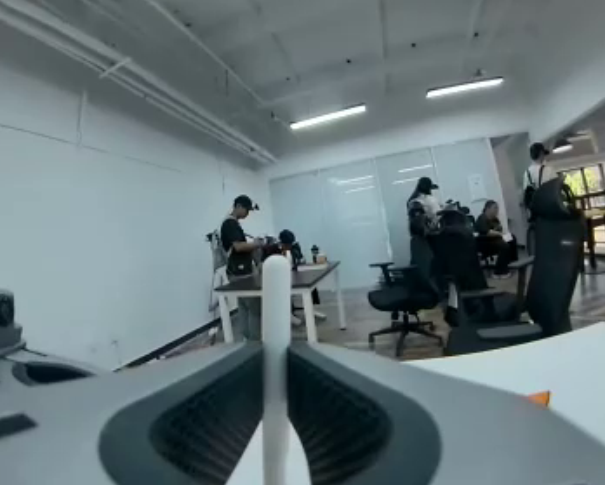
Compare the spot at <480, 178> with the spot at <35, 312>: which one is closer to the camera? -> spot at <35, 312>
How long would a straight line from the spot at <61, 317> to the spot at <392, 254> be (cm)? Number only. -> 466
Report the point-to-point distance between the spot at <454, 289> and the spot at <141, 284>. Give it in cm. Number only. -> 274
